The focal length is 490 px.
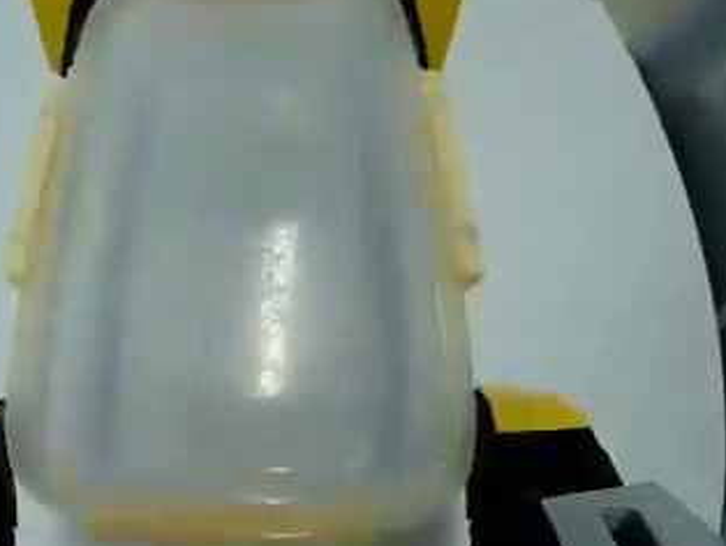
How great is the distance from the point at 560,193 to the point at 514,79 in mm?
65

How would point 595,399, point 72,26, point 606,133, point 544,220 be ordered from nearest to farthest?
point 72,26, point 595,399, point 544,220, point 606,133

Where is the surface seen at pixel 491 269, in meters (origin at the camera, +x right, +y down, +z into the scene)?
(0.053, 0.000, 0.198)

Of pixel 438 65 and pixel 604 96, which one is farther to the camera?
pixel 604 96

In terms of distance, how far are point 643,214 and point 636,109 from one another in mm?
67

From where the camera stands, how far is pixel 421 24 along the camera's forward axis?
143 millimetres

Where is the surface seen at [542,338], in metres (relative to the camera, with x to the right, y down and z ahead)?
(0.075, 0.029, 0.193)

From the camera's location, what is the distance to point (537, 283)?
0.200 meters

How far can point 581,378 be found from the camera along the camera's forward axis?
0.190 meters

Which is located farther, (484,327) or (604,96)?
(604,96)

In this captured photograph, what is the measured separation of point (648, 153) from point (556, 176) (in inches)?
2.84

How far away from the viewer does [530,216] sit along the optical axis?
8.24 inches

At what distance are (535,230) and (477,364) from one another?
0.064 m

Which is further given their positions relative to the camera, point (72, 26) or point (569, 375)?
point (569, 375)

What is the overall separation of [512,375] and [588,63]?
0.183 m

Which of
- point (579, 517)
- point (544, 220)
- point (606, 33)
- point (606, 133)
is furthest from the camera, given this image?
point (606, 33)

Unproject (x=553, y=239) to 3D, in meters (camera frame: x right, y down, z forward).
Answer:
(0.086, -0.011, 0.208)

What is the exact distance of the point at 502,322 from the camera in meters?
0.192

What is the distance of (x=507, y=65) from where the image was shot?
23.6 cm

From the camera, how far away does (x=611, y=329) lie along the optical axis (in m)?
0.199

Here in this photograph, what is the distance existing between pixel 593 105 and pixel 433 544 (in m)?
0.221

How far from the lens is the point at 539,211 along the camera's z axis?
0.691ft

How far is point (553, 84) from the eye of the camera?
23.8cm
